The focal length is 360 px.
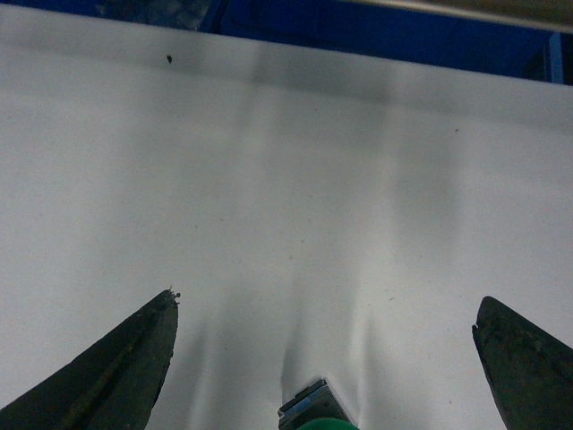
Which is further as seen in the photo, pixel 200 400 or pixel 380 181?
pixel 380 181

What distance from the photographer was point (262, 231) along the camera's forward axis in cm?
21.5

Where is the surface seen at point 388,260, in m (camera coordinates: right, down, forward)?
(0.056, 0.023, 0.210)

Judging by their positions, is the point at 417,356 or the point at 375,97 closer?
the point at 417,356

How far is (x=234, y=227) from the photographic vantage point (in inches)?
8.51

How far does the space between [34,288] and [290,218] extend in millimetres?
156

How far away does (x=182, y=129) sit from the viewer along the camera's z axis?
0.768 ft

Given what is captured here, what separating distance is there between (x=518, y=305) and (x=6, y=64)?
0.370 metres

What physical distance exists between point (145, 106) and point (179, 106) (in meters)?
0.023

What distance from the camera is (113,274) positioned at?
20.9 cm

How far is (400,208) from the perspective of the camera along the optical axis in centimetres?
22.0

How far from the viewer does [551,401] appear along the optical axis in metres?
0.073

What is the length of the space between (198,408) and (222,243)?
91 mm

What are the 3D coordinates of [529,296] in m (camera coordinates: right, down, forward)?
(0.136, 0.044, 0.205)

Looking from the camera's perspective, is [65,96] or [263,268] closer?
[263,268]

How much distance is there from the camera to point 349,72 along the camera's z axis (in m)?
0.247

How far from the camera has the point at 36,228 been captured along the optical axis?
0.711 ft

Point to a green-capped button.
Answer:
(315, 415)
